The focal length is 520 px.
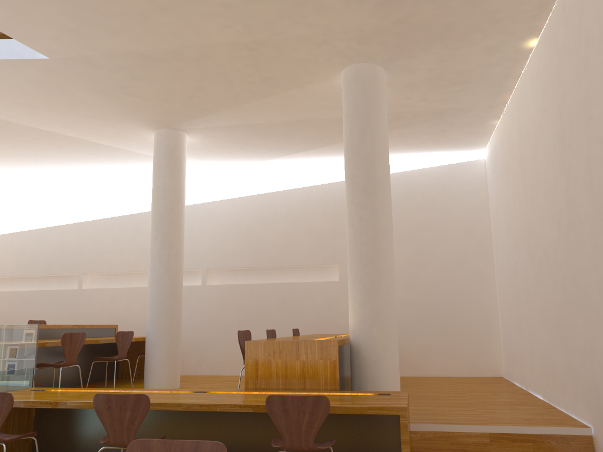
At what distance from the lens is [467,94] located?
5.66m

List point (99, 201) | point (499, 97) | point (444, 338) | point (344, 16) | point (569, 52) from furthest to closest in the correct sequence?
point (99, 201)
point (444, 338)
point (499, 97)
point (344, 16)
point (569, 52)

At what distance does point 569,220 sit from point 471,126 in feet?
9.89

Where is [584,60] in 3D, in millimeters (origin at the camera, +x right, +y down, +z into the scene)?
(1850, -1080, 3415)

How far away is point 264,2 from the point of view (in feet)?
13.3

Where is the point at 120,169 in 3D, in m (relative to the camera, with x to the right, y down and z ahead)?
(-2.94, -0.92, 8.48)

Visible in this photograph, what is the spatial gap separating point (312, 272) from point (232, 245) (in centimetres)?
135

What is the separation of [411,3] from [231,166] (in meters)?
4.81

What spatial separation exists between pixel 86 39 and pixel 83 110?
180cm

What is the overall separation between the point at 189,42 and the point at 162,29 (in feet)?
0.94

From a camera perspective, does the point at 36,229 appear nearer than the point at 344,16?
No

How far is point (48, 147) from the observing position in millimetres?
7643

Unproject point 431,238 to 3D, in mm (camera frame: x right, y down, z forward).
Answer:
(1920, 178, 7688)

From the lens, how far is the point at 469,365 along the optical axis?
23.8 feet

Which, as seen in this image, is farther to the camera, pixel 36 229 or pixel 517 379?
pixel 36 229

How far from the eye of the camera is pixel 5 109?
21.1 feet

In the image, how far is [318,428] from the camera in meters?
3.04

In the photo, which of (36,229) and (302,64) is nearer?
(302,64)

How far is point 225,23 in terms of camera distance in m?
4.35

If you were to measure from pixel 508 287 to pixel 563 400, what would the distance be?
2299 mm

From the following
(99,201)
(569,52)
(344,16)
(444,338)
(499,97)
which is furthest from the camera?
(99,201)

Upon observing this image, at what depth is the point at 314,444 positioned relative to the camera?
3.05 metres

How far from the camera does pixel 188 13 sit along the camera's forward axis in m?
4.22
